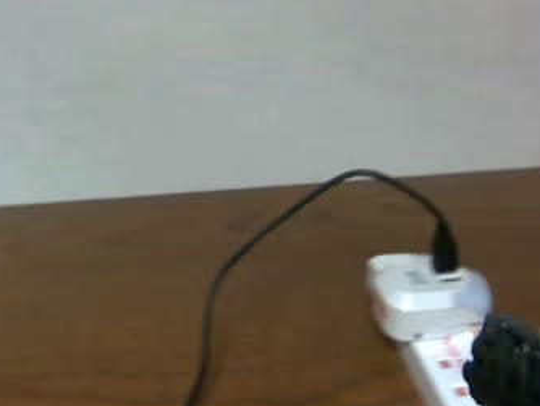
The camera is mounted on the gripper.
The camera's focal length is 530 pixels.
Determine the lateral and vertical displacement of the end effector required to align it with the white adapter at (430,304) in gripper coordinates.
0.146 m to the right, 0.136 m down
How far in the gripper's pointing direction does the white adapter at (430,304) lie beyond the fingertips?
0.197 m
